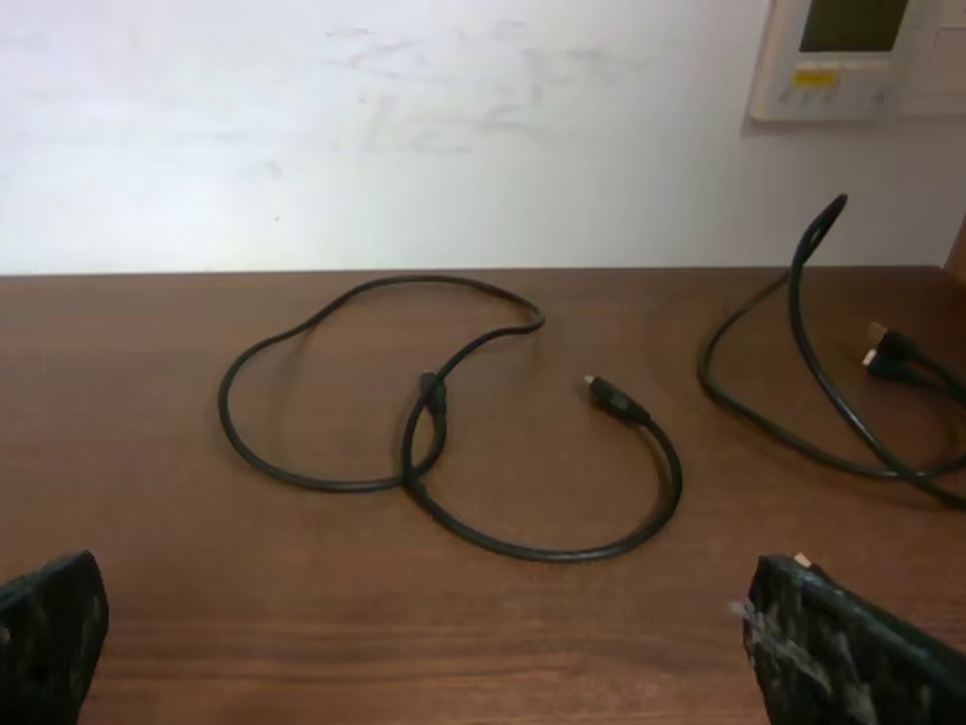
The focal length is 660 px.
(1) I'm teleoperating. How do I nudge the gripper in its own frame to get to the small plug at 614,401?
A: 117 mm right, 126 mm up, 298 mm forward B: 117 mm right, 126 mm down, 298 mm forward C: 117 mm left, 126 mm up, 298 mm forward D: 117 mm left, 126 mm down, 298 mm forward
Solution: B
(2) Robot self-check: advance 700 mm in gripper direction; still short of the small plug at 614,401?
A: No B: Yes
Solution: A
